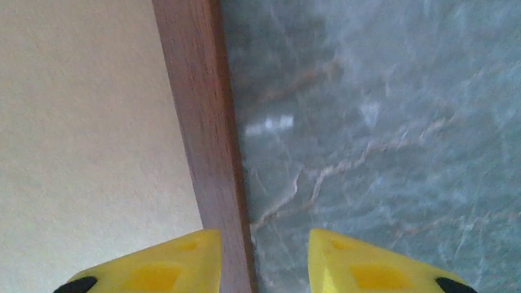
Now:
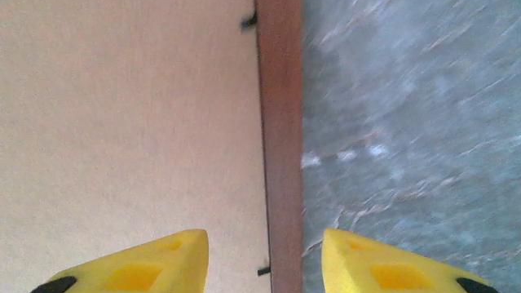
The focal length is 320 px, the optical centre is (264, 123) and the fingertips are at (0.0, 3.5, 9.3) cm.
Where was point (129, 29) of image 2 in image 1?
out of view
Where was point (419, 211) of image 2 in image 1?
[400, 166]
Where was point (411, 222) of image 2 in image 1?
[390, 180]
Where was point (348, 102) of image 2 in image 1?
[299, 18]
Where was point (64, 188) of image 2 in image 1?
out of view
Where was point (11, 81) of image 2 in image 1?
out of view
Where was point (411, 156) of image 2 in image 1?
[388, 92]
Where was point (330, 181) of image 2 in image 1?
[282, 132]
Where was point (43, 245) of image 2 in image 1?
out of view
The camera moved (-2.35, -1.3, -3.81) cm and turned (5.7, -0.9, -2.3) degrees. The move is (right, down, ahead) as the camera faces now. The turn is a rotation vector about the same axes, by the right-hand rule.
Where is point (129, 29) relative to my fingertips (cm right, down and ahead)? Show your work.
In image 1: out of view, so can't triangulate
Depth ≈ 12.9 cm
Right of the camera = (x - centre x) × depth / focal length = (129 - 264) × 12.9 / 320 = -5.4 cm
Down from the camera = (y - centre y) × depth / focal length = (29 - 123) × 12.9 / 320 = -3.8 cm
Offset = (right, down, depth) - fingertips = (-5.4, -3.8, 12.9) - (0.0, 3.5, 9.3) = (-5.4, -7.3, 3.6) cm
Between the fingers? no
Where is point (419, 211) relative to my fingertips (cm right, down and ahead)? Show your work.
In image 1: (400, 166)
Lens distortion: small
Without the rotation = (400, 166) rotated by (-5.7, 0.9, 2.3) degrees = (406, 205)
Shift in x = 406 - 419 = -13 px
Pixels from centre = 406 - 264 = 142 px
Depth = (focal length × move right - pixels from centre × move ahead) / shift = (320 × (-2.35) - 142 × (-3.81)) / (-13) = (-752 - (-541.02)) / (-13) = -210.98 / (-13) = 16.2 cm
Right of the camera = (x - centre x) × depth / focal length = (419 - 264) × 16.2 / 320 = 7.8 cm
Down from the camera = (y - centre y) × depth / focal length = (211 - 123) × 16.2 / 320 = 4.5 cm
Offset = (right, down, depth) - fingertips = (7.8, 4.5, 16.2) - (0.0, 3.5, 9.3) = (7.8, 1.0, 6.9) cm
Between the fingers? no
